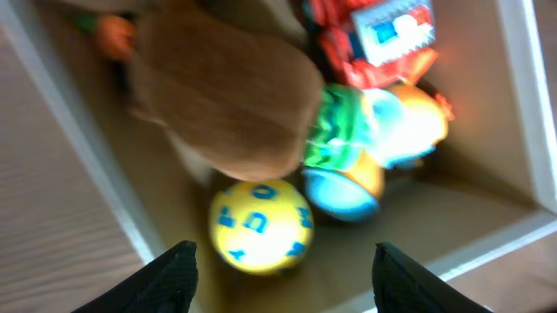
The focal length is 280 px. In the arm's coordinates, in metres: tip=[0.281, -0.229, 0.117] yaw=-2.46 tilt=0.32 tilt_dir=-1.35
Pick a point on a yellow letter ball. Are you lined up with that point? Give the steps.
Yellow letter ball: pixel (259, 218)
Spot straight below the gripper: (261, 195)
Offset right in the image ≈ -0.001 m
Offset up in the image ≈ -0.012 m
Image right, in the arm's axes = (cos(yaw), sin(yaw)) = (cos(-2.46), sin(-2.46)) = (-0.777, -0.630)
Image up, in the arm's axes = (-sin(yaw), cos(yaw)) = (0.630, -0.777)
Move = offset right × image right + offset up × image up = -0.001 × (-0.777, -0.630) + (-0.012) × (0.630, -0.777) = (-0.007, 0.010) m
Goal = tip + move = (0.281, -0.229) + (-0.007, 0.010) = (0.274, -0.219) m
Distance to move = √((-0.007)² + 0.010²) = 0.012 m
Lined up (within 0.02 m)? 0.012 < 0.02, so yes
